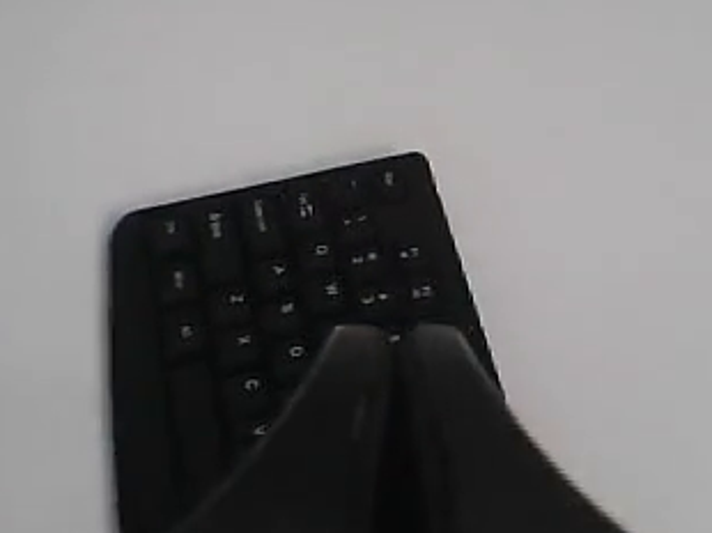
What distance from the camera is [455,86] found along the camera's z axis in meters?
0.541

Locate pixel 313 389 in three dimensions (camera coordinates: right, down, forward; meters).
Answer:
(-0.004, 0.011, 0.101)

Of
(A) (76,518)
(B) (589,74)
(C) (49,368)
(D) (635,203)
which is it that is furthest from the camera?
(B) (589,74)

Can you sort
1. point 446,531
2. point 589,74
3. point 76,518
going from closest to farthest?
point 446,531
point 76,518
point 589,74

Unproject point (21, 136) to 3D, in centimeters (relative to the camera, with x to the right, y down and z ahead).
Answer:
(-15.4, -6.0, 52.5)

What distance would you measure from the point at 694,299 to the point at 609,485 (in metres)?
0.092

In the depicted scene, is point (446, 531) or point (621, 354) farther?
point (621, 354)

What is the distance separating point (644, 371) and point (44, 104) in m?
0.298

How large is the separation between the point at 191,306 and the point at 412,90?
15.9cm

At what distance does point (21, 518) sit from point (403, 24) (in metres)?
0.289

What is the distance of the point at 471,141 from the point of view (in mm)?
524

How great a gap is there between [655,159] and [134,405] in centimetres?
25.7

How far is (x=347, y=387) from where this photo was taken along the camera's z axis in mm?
101

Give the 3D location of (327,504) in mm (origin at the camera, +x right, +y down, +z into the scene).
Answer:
(-2, 17, 82)

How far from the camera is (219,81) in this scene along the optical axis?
0.543 metres

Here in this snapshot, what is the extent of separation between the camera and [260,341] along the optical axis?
0.450 metres

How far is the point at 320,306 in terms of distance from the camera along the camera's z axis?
0.455 metres

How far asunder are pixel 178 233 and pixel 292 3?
15.8 centimetres

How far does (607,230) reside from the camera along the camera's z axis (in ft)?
1.634

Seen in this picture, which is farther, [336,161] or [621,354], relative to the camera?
[336,161]

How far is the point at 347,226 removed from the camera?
47.5cm

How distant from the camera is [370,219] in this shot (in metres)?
0.477

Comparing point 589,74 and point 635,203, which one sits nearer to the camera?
point 635,203
